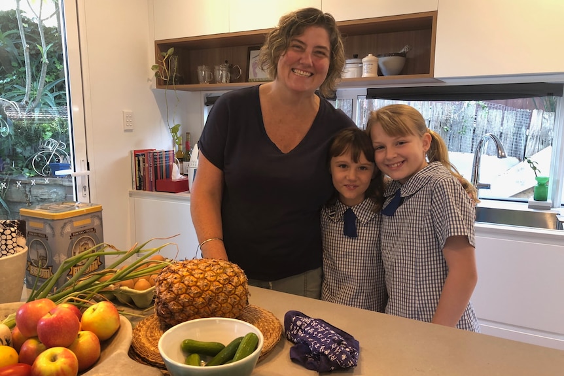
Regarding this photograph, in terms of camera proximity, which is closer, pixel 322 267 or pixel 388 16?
pixel 322 267

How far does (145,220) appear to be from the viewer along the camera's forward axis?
2775mm

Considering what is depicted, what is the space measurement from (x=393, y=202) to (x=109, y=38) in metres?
2.17

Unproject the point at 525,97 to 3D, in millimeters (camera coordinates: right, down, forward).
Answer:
(1308, -484, 2217)

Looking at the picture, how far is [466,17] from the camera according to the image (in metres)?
1.95

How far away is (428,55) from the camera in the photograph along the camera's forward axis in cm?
235

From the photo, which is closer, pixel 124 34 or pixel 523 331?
pixel 523 331

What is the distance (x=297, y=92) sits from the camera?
1.29 m

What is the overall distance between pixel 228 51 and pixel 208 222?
1992 millimetres

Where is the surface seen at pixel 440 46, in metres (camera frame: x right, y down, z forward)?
(0.78, -0.70, 2.03)

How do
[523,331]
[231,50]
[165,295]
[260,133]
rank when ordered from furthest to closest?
[231,50] → [523,331] → [260,133] → [165,295]

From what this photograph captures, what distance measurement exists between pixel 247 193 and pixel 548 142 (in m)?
1.90

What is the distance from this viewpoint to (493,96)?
228 centimetres

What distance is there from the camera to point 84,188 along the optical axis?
8.21 feet

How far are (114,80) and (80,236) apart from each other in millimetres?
1876

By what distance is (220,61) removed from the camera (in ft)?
9.83

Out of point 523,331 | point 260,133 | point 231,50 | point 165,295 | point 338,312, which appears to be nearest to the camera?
point 165,295

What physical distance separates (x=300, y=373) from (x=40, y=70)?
2.30m

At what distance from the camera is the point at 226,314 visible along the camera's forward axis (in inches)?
30.6

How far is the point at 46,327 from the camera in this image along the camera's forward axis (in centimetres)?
60

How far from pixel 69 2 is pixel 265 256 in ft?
6.54

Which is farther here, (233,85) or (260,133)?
(233,85)

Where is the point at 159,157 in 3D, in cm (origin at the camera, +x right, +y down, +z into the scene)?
(-84, -21, 284)
